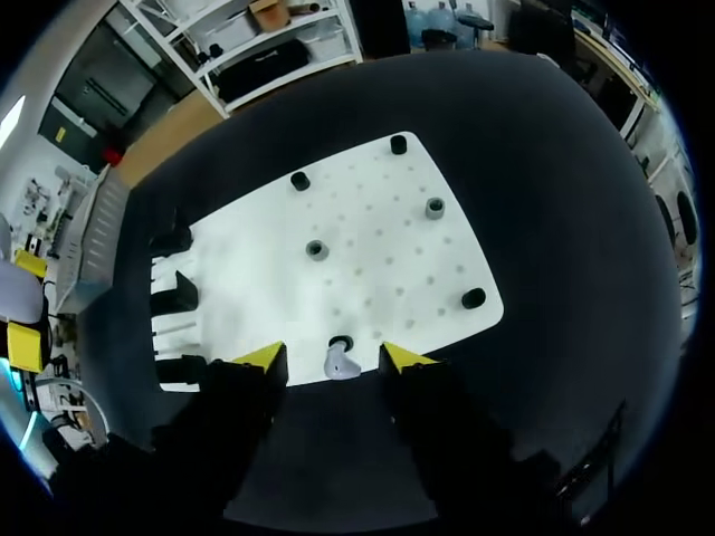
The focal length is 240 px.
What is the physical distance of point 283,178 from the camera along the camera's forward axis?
186 millimetres

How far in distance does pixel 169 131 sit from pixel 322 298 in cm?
318.7

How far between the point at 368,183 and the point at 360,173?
0.039 feet

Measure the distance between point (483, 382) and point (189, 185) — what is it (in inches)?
13.48

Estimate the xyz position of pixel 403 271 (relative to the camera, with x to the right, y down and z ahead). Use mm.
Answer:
(37, 7, 140)

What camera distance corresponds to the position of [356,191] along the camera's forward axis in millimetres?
164

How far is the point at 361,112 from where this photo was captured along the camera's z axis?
7.76 inches

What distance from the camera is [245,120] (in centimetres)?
24.8

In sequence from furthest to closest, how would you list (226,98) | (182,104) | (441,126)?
(182,104)
(226,98)
(441,126)

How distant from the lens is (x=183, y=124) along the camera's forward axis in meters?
1.86

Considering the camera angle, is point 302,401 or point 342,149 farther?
point 342,149

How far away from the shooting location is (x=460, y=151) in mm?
159

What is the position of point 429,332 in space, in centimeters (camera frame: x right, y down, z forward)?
(5.0, 4.1, 12.6)

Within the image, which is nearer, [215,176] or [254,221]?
[254,221]

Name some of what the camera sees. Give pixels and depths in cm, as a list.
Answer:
- small earbud (342, 362): 10.3 cm

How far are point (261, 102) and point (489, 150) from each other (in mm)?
281

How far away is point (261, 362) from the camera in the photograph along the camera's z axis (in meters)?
0.08

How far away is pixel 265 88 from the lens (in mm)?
1372
